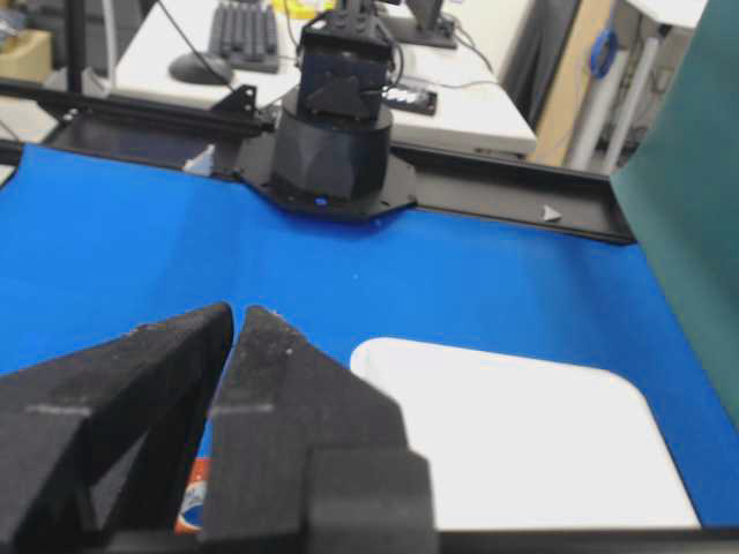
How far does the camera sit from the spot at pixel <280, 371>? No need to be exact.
The spot at pixel <280, 371> sits about 8 cm away.
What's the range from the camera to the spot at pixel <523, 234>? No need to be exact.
I'd say 83 cm.
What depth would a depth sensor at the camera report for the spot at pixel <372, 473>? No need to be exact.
Close to 6 cm.
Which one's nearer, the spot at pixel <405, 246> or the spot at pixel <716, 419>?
Looks like the spot at pixel <716, 419>.
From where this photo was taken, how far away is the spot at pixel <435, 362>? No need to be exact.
It's roughly 54 cm from the lens.
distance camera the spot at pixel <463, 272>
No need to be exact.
Approximately 74 cm.
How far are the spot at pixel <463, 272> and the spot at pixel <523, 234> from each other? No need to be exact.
Approximately 13 cm.
